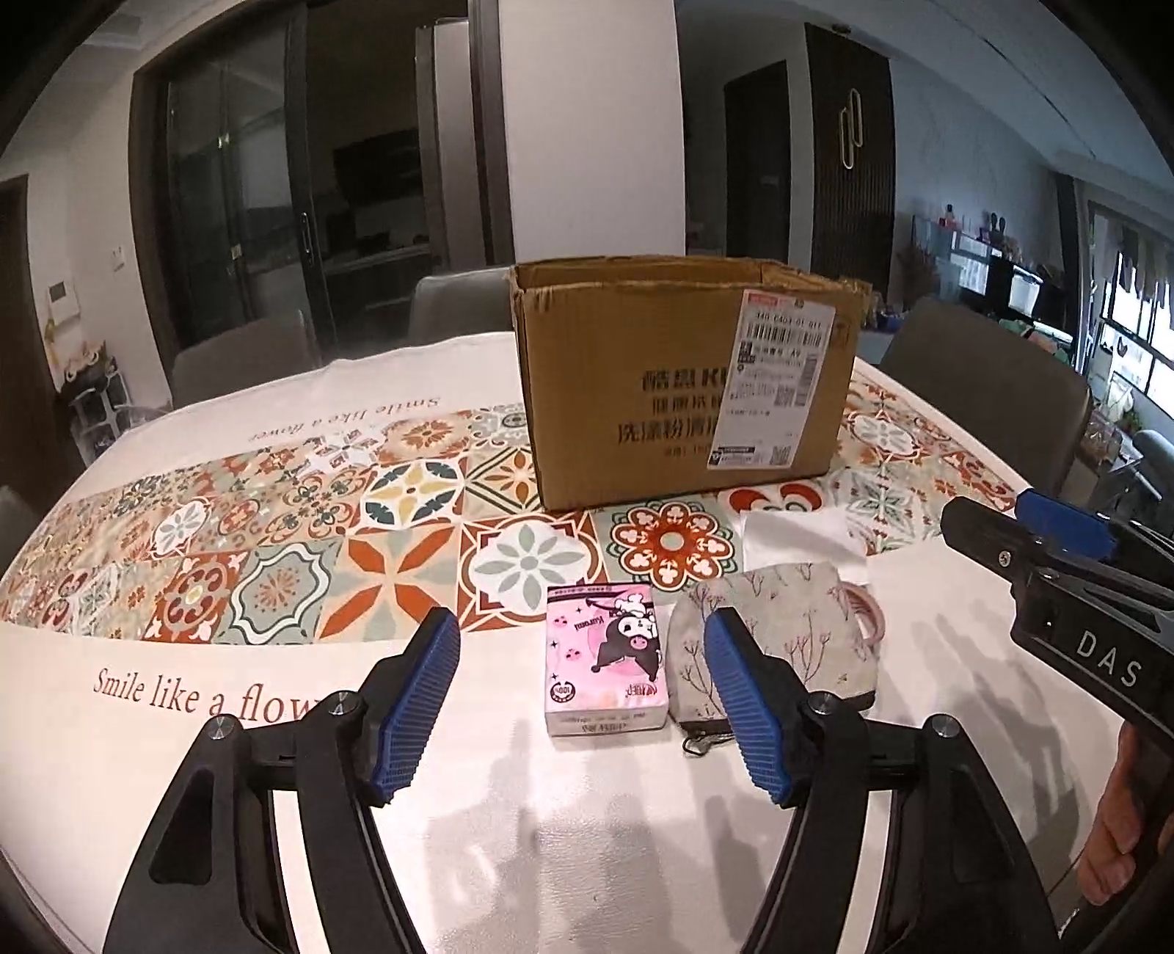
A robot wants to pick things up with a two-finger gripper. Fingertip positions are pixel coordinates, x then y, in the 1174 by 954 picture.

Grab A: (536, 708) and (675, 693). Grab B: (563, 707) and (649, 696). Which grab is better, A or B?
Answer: A

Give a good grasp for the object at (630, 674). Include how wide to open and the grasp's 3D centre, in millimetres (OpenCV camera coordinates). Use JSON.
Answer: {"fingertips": [[529, 668], [677, 660]], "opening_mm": 72, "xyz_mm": [11, 79, 205]}

